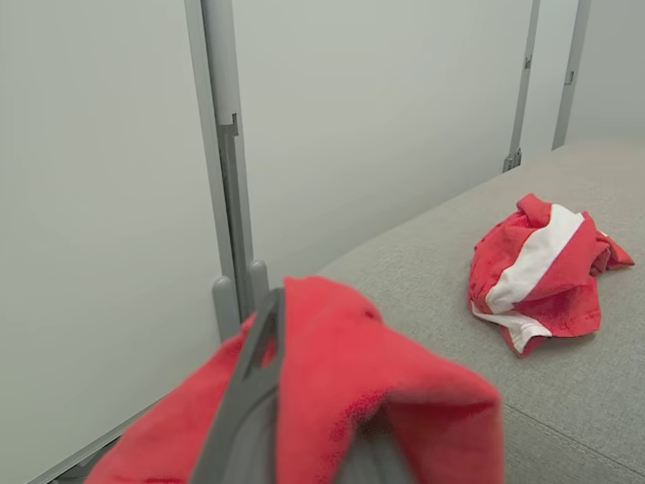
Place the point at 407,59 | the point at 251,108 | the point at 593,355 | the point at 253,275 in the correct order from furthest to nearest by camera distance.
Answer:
the point at 407,59 → the point at 253,275 → the point at 251,108 → the point at 593,355

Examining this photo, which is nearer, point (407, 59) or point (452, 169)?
point (407, 59)

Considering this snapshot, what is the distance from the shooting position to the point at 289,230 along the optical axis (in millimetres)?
919

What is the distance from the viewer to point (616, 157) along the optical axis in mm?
921

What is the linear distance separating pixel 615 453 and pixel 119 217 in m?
0.608

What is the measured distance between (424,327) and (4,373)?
0.513 m

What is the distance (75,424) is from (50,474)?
7.9 cm

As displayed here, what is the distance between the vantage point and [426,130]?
115.9 centimetres

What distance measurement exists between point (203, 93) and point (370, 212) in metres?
0.496

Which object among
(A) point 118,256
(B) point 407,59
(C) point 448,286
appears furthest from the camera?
(B) point 407,59

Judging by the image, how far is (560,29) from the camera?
4.439ft

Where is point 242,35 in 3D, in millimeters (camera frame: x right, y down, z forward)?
(-117, -302, 728)

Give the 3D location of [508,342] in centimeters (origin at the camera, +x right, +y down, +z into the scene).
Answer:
(17.1, 9.2, 44.8)

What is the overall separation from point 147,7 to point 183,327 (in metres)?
0.465

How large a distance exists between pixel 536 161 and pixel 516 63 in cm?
57.0

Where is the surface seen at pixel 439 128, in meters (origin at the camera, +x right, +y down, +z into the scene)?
(0.280, -0.271, 1.197)

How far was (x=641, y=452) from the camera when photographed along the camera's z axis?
35.1cm

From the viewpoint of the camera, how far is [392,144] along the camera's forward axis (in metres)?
1.080

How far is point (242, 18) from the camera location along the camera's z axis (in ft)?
2.362

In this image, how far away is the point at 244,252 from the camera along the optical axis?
847 millimetres

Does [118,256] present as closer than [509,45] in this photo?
Yes

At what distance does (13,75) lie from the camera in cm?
52.2

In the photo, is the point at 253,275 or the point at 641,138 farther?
the point at 641,138
